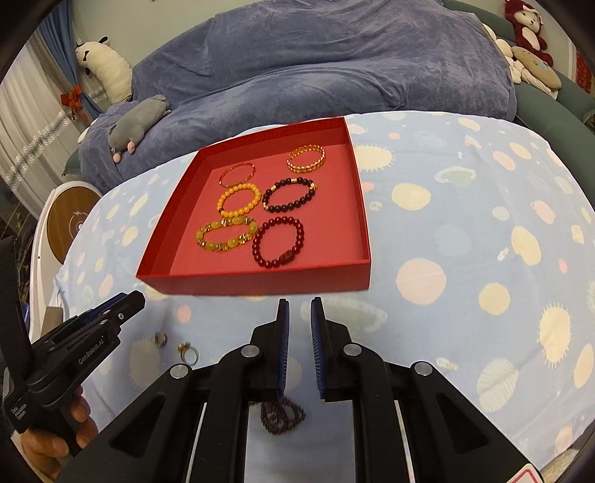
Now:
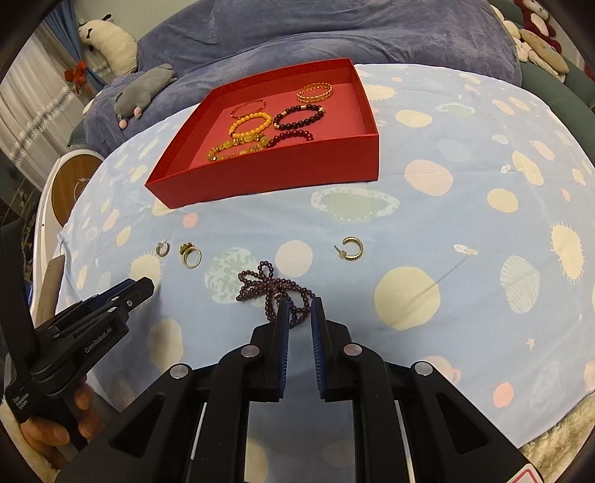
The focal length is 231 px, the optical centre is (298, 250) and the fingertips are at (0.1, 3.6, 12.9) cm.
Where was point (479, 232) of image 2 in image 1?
[464, 341]
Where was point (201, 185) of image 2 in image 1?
[192, 283]
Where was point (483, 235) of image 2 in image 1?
[468, 344]
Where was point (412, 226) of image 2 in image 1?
[398, 342]
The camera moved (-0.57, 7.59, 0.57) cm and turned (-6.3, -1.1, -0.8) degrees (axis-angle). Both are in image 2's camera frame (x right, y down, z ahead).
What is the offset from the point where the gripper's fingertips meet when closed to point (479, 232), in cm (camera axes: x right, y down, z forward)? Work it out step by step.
Match in image 1: (464, 341)
Lens distortion: too large to triangulate
Estimated depth: about 14.3 cm
Right of the camera: about 14.5 cm
Down from the camera: about -1.4 cm
From the fingertips = (right, down, depth) - fingertips = (14.5, -1.4, 14.3) - (0.1, 3.6, 12.9) = (14.4, -5.0, 1.4) cm
Would the fingertips close on that exact spot? no
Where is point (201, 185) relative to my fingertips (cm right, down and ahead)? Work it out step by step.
Match in image 1: (192, 283)
Lens distortion: too large to triangulate
Estimated depth: about 21.0 cm
Right of the camera: about -9.7 cm
Down from the camera: about -6.5 cm
From the fingertips = (right, down, depth) - fingertips = (-9.7, -6.5, 21.0) - (0.1, 3.6, 12.9) = (-9.8, -10.1, 8.1) cm
Would the fingertips close on that exact spot? no
